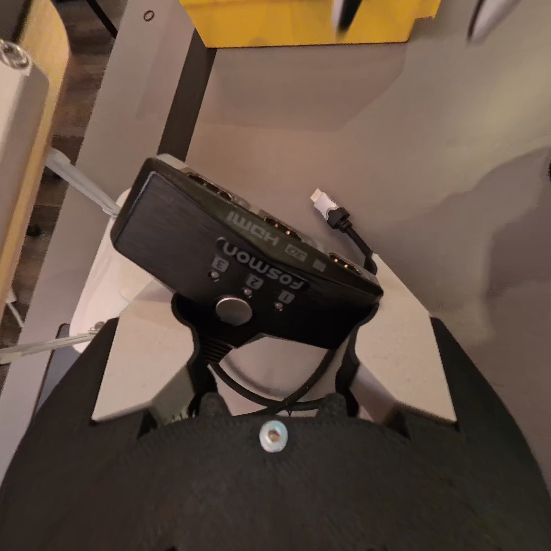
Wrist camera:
**Let me know the depth of pixel (x=308, y=490). Tell me briefly.**
Roughly 42 mm.

**From the camera, how far is pixel (x=208, y=327)? Tell me briefly.**
Looks like 98 mm.

**Guess how far pixel (x=150, y=205) is from the lens. Tell me briefly.**
Maybe 71 mm.

**In this picture, how far from the camera is pixel (x=343, y=243)? Tell me briefly.**
Its depth is about 249 mm.

**What's the straight distance from pixel (x=308, y=490) over to pixel (x=150, y=205)? Tell me briefly.**
80 mm

